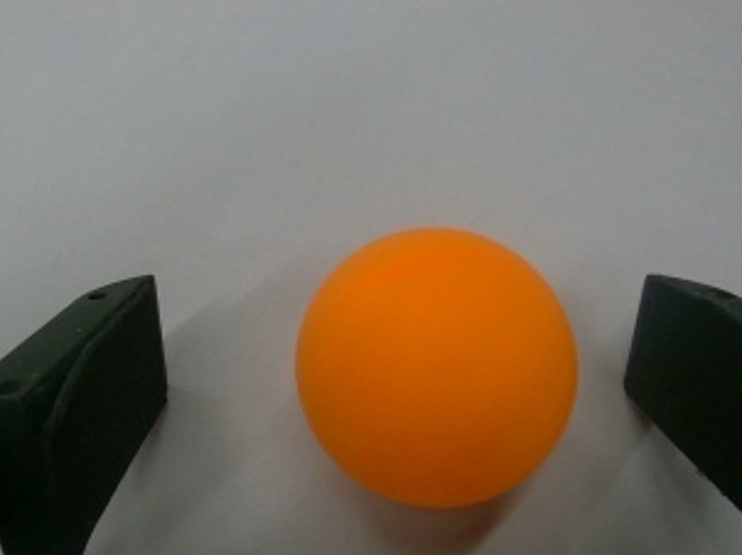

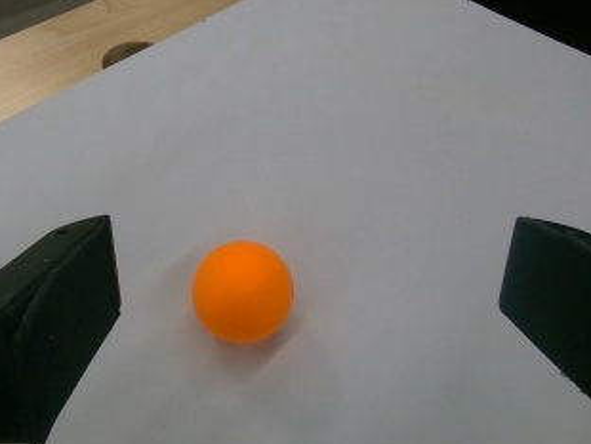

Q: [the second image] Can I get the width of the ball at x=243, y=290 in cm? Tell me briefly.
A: Probably around 3.8 centimetres.
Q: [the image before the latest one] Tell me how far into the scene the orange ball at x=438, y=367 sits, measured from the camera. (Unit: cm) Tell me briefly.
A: 6.7 centimetres or so.
